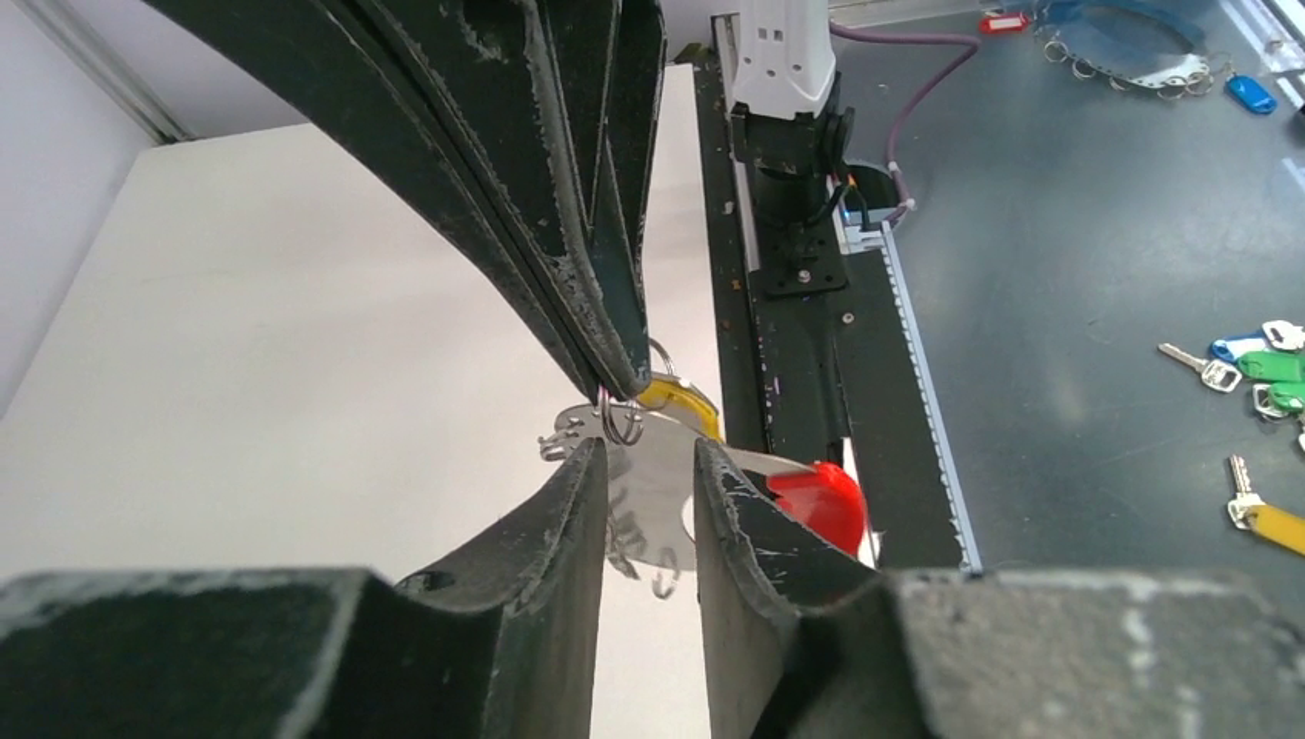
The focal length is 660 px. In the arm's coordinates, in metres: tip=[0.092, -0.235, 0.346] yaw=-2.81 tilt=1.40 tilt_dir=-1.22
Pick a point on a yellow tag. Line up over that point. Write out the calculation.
Yellow tag: pixel (673, 396)
Going straight down, the gripper lands at: (650, 453)
Gap right in the image ≈ 0.006 m
Gap up in the image ≈ 0.013 m
Image right, in the arm's axes = (cos(yaw), sin(yaw)) = (cos(-2.81), sin(-2.81)) = (-0.946, -0.326)
Image up, in the arm's axes = (-sin(yaw), cos(yaw)) = (0.326, -0.946)
Move = gap right × image right + gap up × image up = 0.006 × (-0.946, -0.326) + 0.013 × (0.326, -0.946) = (-0.001, -0.014) m
Goal = tip + move = (0.092, -0.235) + (-0.001, -0.014) = (0.091, -0.249) m
Distance to move = √((-0.001)² + (-0.014)²) = 0.014 m
Lined up to begin with (within 0.02 m)? 0.014 < 0.02, so yes
